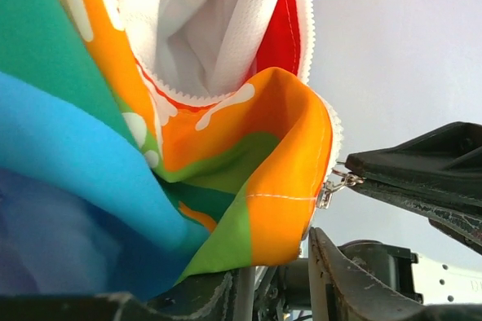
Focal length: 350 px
end effector tip to the zipper slider distance: 37 millimetres
